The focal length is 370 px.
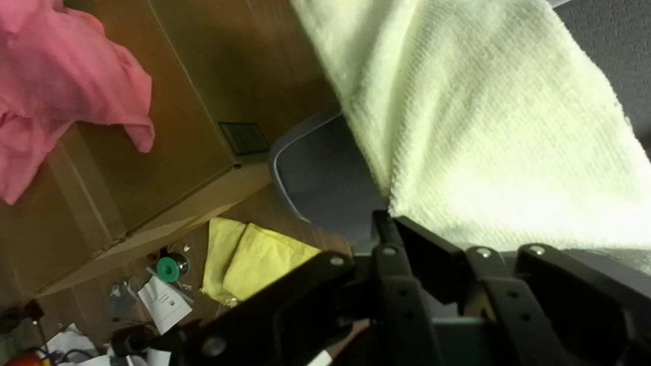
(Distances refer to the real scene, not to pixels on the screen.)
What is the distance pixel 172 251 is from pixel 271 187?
256 mm

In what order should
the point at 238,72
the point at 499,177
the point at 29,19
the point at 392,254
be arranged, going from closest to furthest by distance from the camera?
the point at 392,254
the point at 499,177
the point at 29,19
the point at 238,72

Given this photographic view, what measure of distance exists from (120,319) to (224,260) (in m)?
0.327

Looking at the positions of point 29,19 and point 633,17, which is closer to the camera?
point 633,17

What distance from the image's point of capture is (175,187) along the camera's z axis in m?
0.369

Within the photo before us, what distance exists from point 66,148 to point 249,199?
28.8 cm

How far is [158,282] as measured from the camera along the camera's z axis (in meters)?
0.725

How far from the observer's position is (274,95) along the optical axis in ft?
1.682

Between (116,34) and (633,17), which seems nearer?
(633,17)

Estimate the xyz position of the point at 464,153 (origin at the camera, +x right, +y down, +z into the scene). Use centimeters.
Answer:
(5.6, -1.3, 15.1)

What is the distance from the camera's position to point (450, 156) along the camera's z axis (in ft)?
0.501

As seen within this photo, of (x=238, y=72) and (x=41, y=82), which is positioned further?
(x=238, y=72)

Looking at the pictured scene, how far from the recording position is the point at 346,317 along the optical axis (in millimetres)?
123

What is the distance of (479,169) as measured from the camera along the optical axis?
15.1 centimetres

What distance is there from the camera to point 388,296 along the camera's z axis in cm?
9.5

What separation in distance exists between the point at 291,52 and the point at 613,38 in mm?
473

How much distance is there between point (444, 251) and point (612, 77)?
14.2cm

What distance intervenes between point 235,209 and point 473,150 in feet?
1.819

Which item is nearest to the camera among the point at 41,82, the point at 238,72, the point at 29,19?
the point at 29,19

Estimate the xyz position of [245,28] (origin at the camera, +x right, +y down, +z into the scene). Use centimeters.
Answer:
(-11.8, -22.8, 54.2)

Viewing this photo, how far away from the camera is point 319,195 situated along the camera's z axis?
251 millimetres

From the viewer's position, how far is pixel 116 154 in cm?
38.7

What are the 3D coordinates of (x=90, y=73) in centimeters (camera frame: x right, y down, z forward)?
(-19.7, -9.3, 31.2)
